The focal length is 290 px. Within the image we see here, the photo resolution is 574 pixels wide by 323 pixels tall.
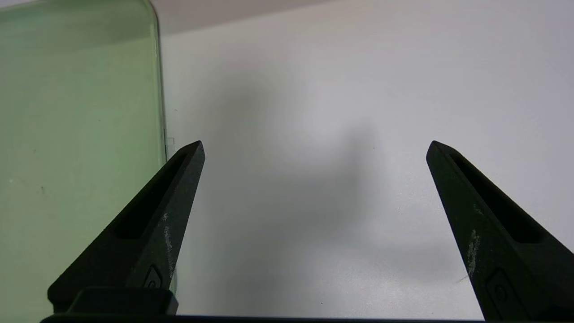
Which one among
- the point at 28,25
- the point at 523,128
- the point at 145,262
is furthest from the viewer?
the point at 28,25

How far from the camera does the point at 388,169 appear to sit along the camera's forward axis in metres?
0.205

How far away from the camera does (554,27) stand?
0.209 m

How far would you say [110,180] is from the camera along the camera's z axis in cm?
22.7

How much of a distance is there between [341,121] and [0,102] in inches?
11.52

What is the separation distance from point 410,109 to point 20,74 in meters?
0.330

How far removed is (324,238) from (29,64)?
0.294m

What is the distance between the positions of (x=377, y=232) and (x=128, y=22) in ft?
0.876

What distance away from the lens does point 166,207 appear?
0.088m

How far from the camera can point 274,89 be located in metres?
0.226

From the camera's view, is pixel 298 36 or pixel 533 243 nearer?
pixel 533 243

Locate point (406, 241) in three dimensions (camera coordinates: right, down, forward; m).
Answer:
(0.079, 0.051, 0.195)

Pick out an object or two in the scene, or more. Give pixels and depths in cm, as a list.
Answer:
- table (314, 146): 21.4 cm

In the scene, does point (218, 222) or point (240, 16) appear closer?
point (218, 222)

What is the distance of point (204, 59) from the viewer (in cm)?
23.8

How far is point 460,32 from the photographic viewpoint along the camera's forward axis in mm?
217

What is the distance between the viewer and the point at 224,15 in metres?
0.243

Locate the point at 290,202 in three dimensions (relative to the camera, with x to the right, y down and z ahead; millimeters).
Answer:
(1, 26, 209)
